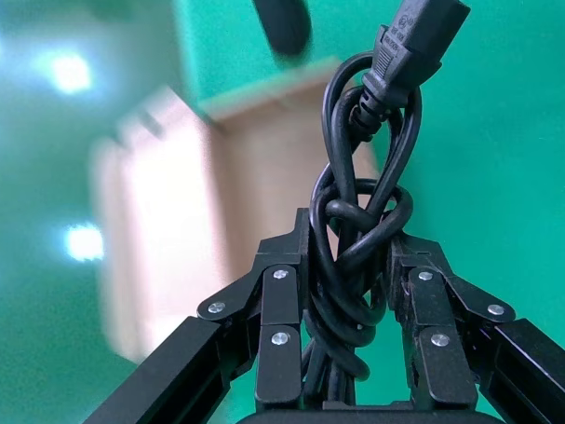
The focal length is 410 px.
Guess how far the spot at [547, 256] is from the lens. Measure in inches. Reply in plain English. Roughly 14.9 inches from the viewpoint.
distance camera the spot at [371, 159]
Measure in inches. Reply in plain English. I'd say 17.8 inches.
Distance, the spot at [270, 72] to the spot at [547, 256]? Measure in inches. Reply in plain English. About 15.4 inches, straight-line.
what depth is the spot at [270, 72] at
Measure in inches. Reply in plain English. 20.9 inches.
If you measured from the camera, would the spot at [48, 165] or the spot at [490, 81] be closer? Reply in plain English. Pretty sure it's the spot at [490, 81].
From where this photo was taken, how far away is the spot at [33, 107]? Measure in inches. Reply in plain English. 27.3 inches.
